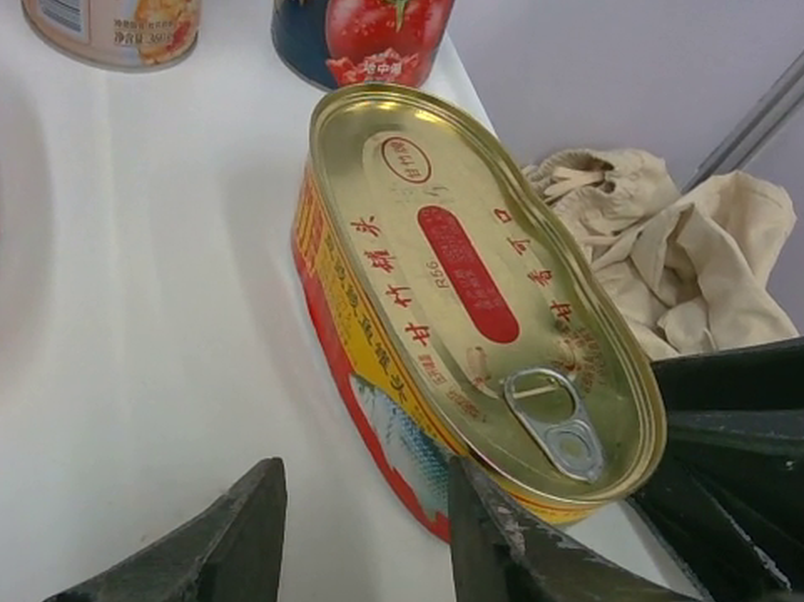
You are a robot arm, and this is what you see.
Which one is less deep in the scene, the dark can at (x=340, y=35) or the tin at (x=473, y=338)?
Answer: tin
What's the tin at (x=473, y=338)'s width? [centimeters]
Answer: 8.2
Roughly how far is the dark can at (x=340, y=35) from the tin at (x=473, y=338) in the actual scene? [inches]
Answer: 6.0
